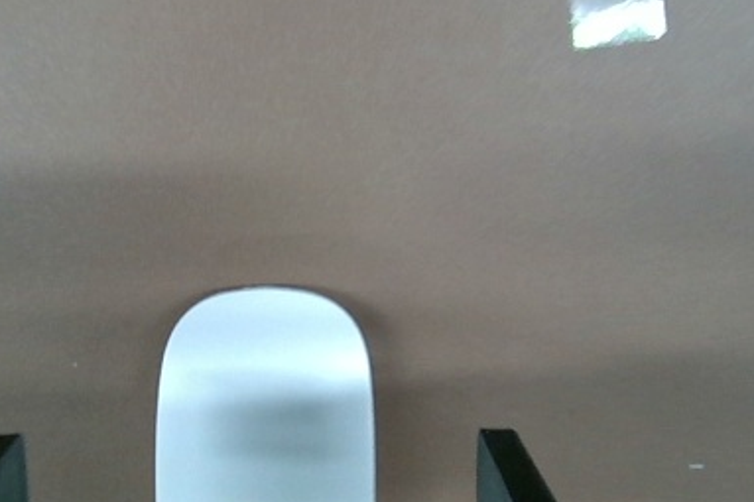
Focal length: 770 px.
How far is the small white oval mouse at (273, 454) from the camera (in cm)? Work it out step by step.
Actual size ≈ 6.1 cm
Edges: (156, 454), (373, 454)
Size in the image = 373 − 156 = 217 px
Distance from the camera = focal length × actual size ÷ size in the image = 770 × 6.1 ÷ 217 = 21.6 cm
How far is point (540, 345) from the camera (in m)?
0.216
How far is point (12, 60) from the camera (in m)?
0.218
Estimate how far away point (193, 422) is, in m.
0.213
